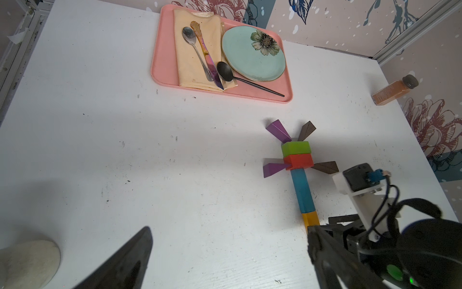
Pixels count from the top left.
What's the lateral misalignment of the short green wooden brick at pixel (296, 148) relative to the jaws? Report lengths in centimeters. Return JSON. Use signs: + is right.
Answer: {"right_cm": 15.9}
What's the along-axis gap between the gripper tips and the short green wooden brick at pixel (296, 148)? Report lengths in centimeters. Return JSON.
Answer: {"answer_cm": 27.7}
